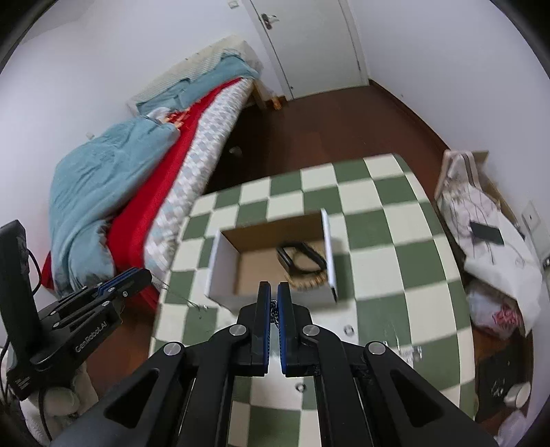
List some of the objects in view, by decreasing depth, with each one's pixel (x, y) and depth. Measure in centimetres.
- blue blanket: [180, 96]; 158.6 cm
- cardboard box: [241, 258]; 39.4 cm
- black headband: [285, 260]; 31.2 cm

